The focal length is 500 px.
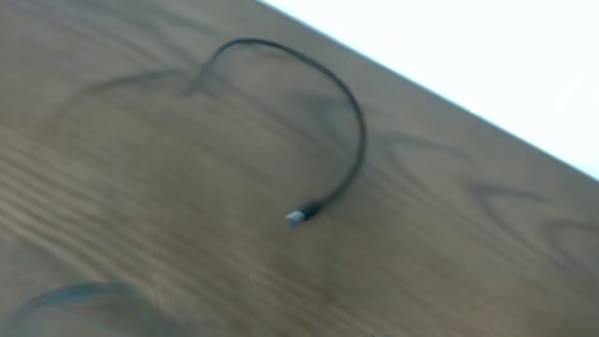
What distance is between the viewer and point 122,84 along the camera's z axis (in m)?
0.48

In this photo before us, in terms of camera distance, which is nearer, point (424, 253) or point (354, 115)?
point (424, 253)

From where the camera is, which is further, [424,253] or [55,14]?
[55,14]

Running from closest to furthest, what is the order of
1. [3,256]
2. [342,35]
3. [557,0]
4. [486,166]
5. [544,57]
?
[3,256], [557,0], [544,57], [486,166], [342,35]

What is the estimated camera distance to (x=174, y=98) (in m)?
0.49

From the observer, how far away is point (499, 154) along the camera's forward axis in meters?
0.55

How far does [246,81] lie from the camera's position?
515 mm

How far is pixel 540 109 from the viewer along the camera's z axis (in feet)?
1.75

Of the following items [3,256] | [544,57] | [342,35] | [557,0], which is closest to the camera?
[3,256]

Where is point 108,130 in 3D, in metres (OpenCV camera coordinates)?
(-0.165, -0.033, 0.455)

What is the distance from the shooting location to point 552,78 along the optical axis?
501 millimetres

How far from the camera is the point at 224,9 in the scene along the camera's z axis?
55.6 centimetres

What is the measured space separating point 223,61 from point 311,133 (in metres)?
0.12

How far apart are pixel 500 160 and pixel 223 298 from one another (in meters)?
0.34

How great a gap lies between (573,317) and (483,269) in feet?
0.35

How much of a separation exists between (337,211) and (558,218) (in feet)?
0.85

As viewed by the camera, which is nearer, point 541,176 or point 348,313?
point 348,313

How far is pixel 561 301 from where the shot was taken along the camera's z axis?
0.47 m

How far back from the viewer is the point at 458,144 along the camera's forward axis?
21.29 inches

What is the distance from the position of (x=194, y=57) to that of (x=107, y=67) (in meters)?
0.08

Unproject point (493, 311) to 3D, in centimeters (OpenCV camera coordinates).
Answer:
(18.5, 13.6, 44.9)

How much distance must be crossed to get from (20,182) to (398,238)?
1.064ft

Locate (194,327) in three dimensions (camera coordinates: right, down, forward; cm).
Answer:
(-8.0, 12.3, 38.8)
